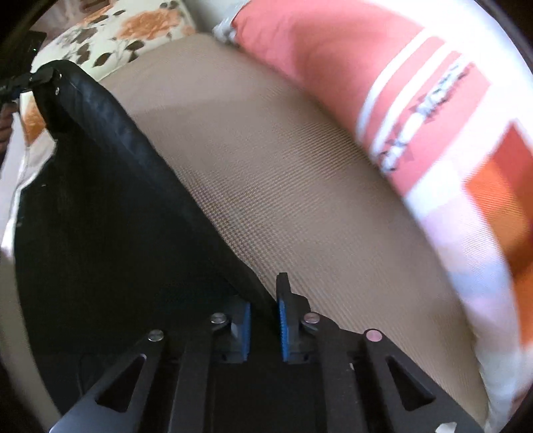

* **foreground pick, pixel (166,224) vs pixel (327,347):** Pixel (327,347)
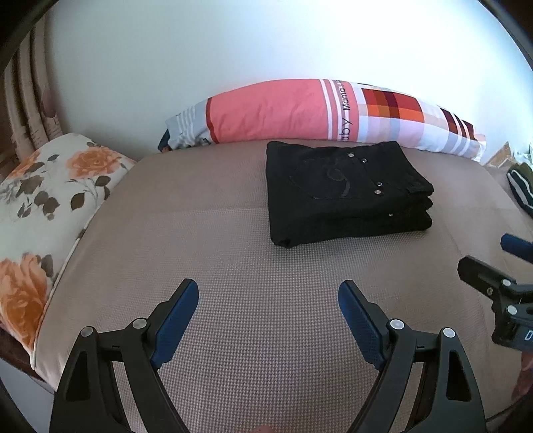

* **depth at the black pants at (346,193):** 27.6 cm
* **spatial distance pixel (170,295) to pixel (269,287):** 12.1 cm
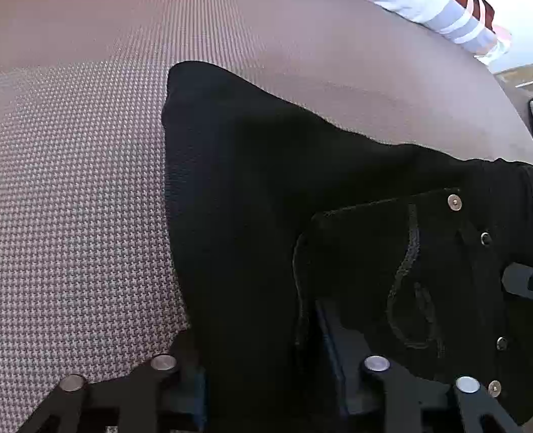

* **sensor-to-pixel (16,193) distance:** 11.8 cm
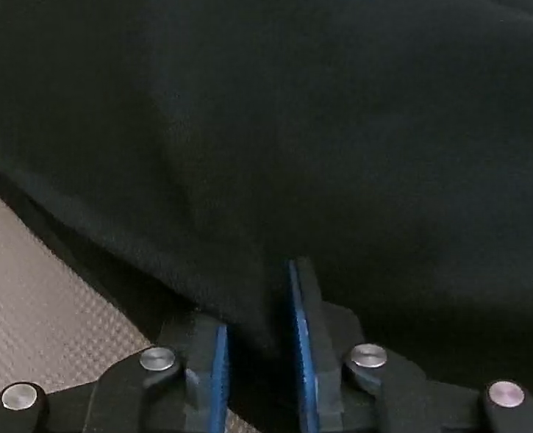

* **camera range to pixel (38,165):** 15.8 cm
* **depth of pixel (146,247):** 13.6 cm
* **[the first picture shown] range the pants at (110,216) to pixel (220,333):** 17.3 cm
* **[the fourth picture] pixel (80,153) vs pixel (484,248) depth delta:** 3.7 cm
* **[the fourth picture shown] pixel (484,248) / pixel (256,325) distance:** 6.6 cm
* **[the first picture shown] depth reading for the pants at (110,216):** 16.4 cm
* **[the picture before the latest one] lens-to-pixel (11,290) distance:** 10.1 cm
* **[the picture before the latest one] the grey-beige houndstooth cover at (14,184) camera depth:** 11.9 cm
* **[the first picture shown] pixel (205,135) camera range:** 20.2 cm
